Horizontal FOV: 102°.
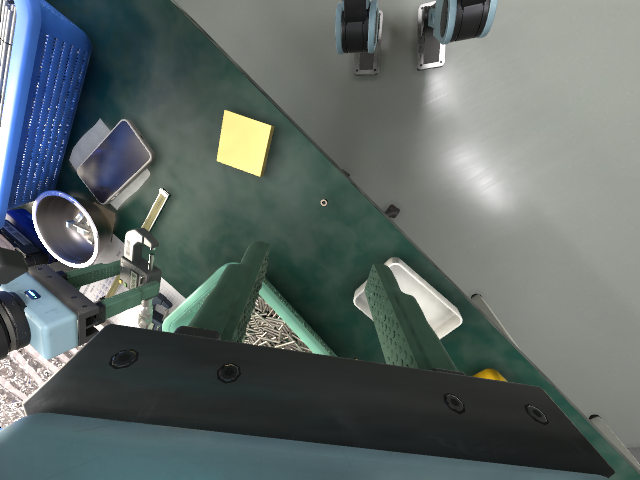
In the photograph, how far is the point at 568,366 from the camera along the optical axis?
46.08 inches

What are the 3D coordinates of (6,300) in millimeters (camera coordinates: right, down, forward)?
(-313, 60, 257)

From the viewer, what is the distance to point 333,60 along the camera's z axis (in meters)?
1.001

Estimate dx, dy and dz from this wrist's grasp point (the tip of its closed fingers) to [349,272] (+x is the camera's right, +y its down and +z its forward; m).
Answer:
(0.050, 0.038, 0.278)

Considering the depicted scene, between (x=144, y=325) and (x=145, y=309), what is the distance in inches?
1.23

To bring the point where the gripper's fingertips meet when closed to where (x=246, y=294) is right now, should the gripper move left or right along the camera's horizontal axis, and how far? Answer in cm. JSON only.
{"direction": "left", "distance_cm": 2.8}

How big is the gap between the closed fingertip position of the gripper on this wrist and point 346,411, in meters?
0.102

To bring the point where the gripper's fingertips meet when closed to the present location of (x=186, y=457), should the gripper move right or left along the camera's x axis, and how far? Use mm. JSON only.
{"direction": "left", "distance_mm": 20}

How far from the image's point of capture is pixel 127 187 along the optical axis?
0.472m

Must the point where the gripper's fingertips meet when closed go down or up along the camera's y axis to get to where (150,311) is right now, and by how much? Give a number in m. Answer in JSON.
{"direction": "down", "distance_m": 0.095}

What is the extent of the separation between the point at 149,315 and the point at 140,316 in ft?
0.038

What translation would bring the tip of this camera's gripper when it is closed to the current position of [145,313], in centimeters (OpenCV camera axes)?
(-26.9, 9.7, 24.6)

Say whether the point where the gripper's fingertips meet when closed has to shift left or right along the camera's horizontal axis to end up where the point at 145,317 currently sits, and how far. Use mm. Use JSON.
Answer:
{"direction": "left", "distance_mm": 270}

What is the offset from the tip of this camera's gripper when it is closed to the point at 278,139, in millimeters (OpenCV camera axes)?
(-62, -167, 236)

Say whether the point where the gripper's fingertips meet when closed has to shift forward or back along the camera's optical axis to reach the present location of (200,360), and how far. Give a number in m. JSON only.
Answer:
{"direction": "back", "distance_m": 0.097}

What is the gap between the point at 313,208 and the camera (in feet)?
1.342

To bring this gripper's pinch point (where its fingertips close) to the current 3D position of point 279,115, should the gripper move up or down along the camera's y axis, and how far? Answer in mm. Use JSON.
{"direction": "up", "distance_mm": 198}

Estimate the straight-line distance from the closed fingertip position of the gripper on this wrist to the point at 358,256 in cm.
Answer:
27.3

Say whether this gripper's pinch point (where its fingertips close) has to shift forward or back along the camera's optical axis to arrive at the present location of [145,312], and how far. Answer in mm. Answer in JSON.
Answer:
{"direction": "forward", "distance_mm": 245}
